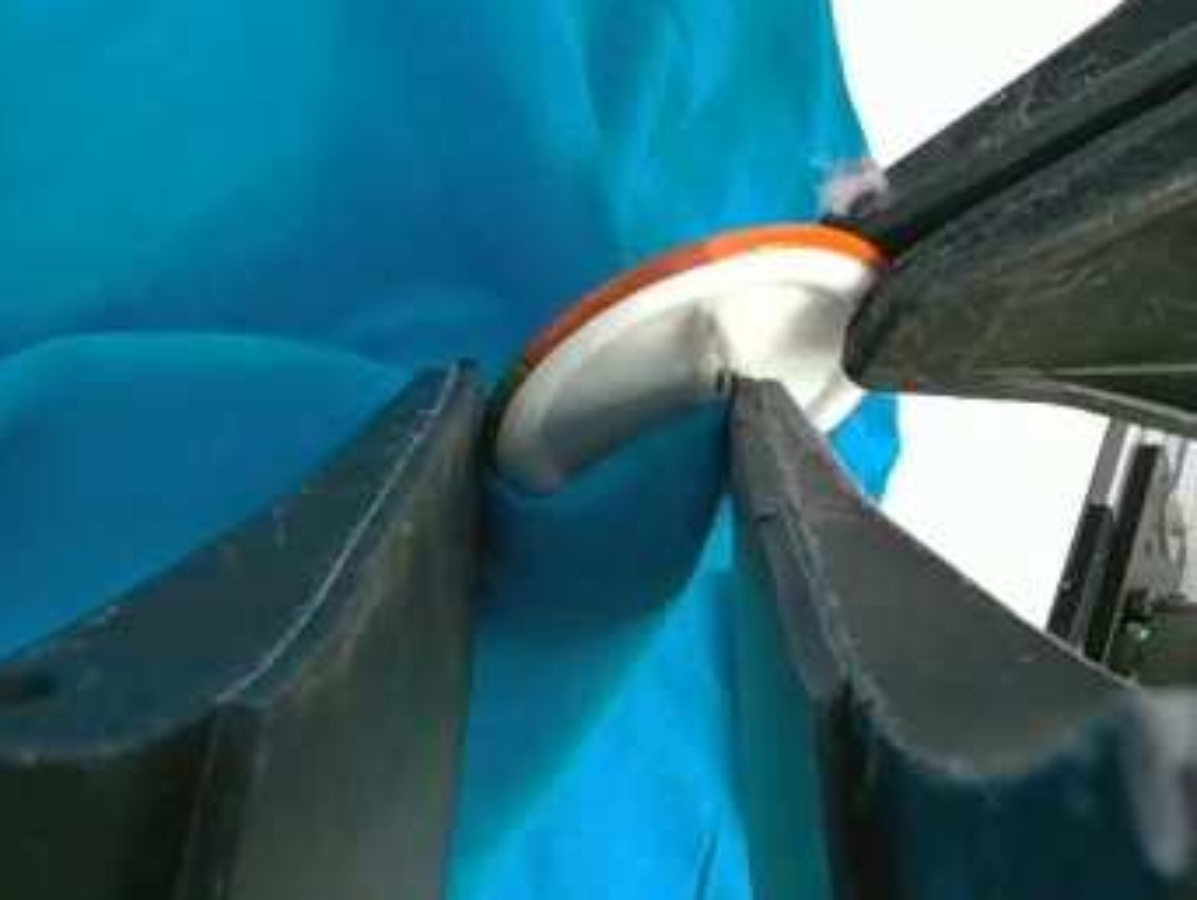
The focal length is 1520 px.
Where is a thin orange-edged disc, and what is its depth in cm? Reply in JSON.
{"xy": [733, 309], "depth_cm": 14.1}
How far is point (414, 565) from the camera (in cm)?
10.3
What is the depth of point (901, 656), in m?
0.080
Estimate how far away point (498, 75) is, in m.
0.242
